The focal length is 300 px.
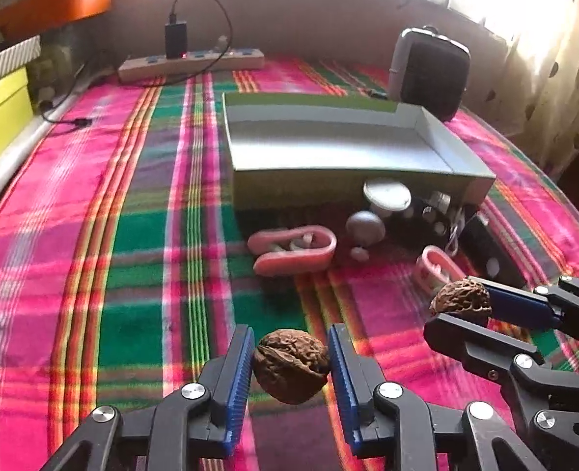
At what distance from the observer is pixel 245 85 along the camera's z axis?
0.401 m

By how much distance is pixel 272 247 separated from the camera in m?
0.172

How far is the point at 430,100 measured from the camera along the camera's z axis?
1.239 ft

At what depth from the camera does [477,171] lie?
0.260 metres

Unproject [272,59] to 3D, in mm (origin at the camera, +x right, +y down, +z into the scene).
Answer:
(-35, -361, 547)

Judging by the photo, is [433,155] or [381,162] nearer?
[381,162]

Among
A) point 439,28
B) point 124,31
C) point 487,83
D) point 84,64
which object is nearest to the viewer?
point 84,64

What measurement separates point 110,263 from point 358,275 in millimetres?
156

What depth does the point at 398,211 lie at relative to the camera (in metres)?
0.186

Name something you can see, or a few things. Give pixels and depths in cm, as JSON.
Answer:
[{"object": "empty box", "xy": [340, 153], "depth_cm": 28.0}, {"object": "cloth", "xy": [143, 266], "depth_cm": 16.9}]

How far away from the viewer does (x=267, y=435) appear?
113 millimetres

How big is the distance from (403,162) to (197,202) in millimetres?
205

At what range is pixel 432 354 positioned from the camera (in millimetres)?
147

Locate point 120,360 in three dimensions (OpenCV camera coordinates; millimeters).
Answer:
(-86, 61, 126)

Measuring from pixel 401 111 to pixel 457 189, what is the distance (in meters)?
0.146

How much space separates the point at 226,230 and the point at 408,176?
0.453 feet

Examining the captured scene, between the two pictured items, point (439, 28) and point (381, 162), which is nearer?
point (381, 162)

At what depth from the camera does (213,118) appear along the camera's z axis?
31.0cm
